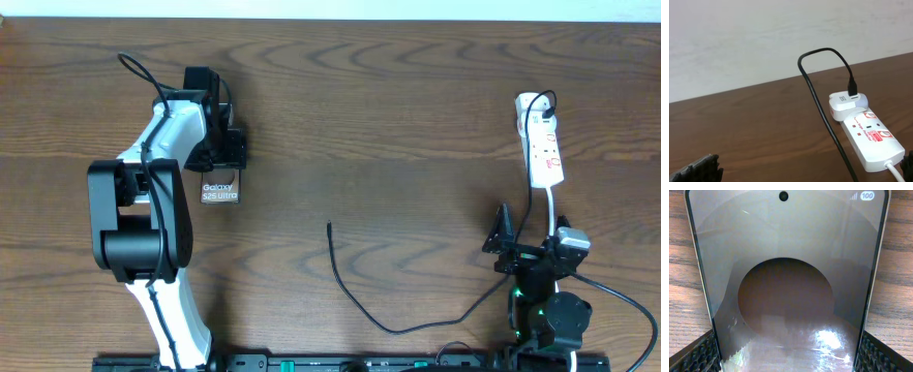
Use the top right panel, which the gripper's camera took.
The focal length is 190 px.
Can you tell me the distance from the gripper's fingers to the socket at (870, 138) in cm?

22.5cm

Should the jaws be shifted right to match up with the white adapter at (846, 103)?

Yes

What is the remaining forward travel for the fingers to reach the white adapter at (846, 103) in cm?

23.4cm

